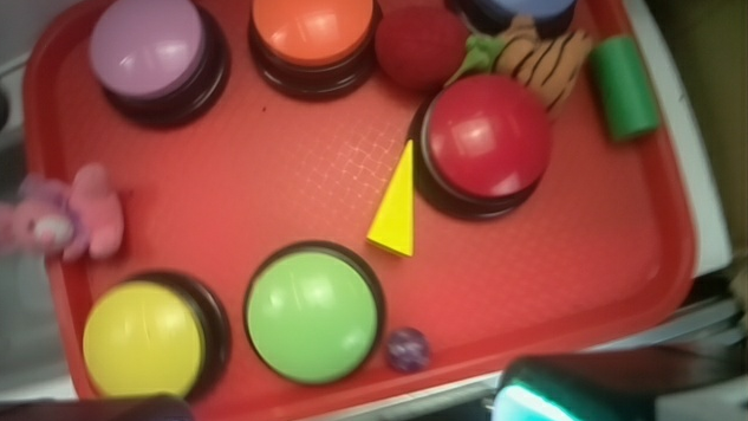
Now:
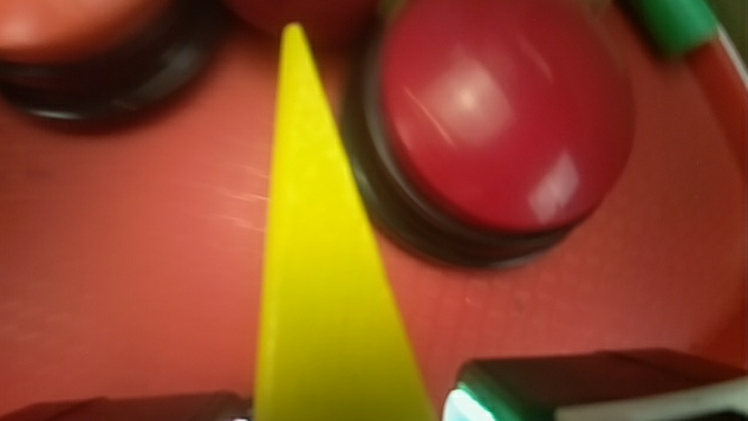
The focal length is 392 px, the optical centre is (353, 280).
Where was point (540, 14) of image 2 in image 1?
[523, 103]
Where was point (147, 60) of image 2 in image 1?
[333, 73]
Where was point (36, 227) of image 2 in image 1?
[251, 134]
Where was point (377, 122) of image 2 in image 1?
[430, 133]
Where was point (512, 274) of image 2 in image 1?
[480, 233]
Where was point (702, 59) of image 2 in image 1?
[650, 148]
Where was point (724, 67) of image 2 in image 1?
[664, 156]
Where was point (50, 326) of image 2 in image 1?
[243, 184]
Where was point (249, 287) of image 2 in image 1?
[344, 196]
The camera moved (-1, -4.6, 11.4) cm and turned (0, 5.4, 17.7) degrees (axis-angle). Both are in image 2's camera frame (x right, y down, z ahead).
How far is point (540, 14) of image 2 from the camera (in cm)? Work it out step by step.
In image 1: (523, 103)
Lens distortion: too large to triangulate
Depth by eye: about 9.7 cm
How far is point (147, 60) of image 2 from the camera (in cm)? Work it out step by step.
In image 1: (333, 73)
Lens distortion: too large to triangulate
Depth by eye: about 10.2 cm
